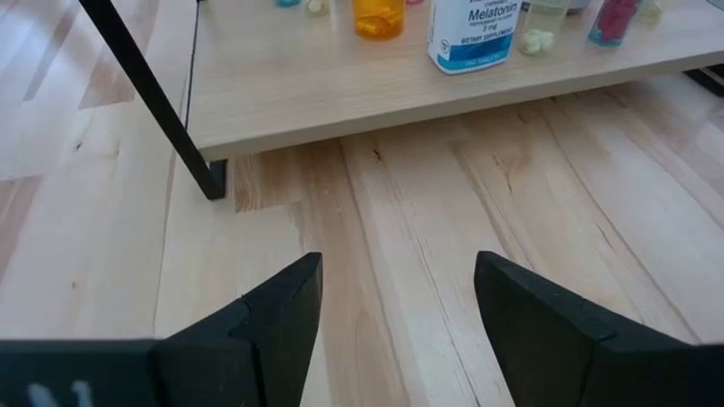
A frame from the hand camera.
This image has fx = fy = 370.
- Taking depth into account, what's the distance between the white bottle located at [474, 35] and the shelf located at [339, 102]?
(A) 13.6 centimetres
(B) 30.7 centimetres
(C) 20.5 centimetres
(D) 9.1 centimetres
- D
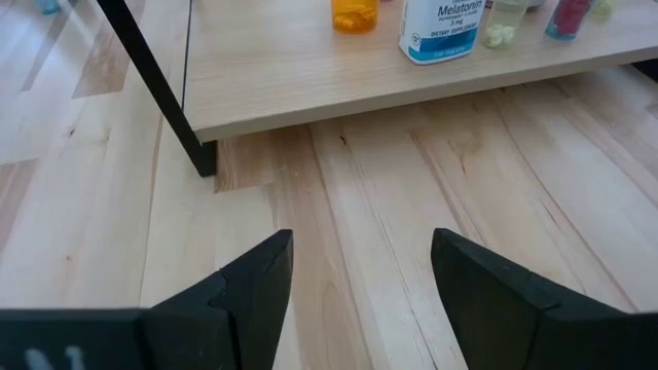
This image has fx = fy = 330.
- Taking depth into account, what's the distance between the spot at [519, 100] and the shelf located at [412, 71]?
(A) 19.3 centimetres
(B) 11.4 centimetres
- B
